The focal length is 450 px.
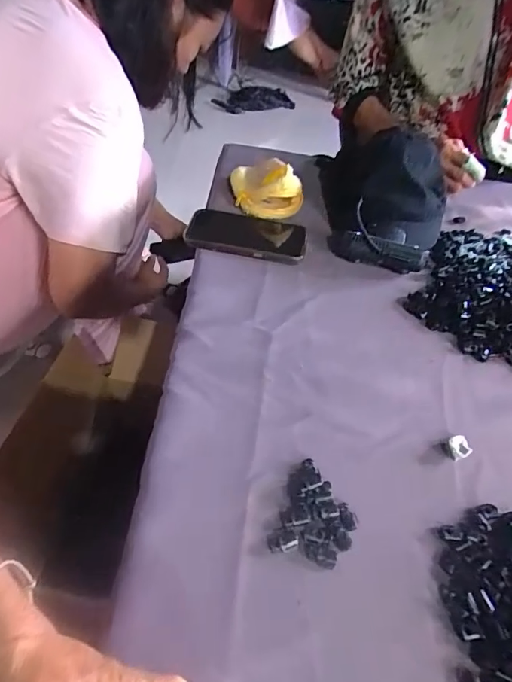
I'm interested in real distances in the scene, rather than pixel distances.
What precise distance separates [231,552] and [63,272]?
0.504 m

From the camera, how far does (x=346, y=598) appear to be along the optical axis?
31.1cm

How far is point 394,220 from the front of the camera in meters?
0.571

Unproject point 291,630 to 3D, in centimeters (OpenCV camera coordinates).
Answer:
(2.3, 19.0, 29.7)

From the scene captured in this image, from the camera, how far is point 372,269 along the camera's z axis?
1.822 feet

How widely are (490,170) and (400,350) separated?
17.17 inches

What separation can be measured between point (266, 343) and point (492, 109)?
0.540 meters

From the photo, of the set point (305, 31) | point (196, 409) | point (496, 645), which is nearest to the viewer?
point (496, 645)

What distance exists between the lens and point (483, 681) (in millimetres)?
286

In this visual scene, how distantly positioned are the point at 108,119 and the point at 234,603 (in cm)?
60.8

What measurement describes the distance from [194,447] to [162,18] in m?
0.660

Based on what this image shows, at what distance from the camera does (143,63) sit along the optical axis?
29.83 inches

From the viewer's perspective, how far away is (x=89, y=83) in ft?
1.999

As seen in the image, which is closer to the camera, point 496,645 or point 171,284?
point 496,645

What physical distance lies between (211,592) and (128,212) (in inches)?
21.89

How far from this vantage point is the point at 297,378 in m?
0.435

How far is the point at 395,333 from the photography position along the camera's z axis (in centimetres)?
49.4

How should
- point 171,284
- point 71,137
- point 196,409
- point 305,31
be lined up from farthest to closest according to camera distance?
point 305,31, point 171,284, point 71,137, point 196,409

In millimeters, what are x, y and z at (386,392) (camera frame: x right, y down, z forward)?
(126, 50, 435)

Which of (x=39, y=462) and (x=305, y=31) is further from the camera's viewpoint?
(x=305, y=31)

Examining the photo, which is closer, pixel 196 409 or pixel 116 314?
pixel 196 409

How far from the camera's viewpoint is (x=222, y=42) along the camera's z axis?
1.819 metres

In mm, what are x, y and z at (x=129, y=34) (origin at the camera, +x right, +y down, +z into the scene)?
(-198, -478, 706)
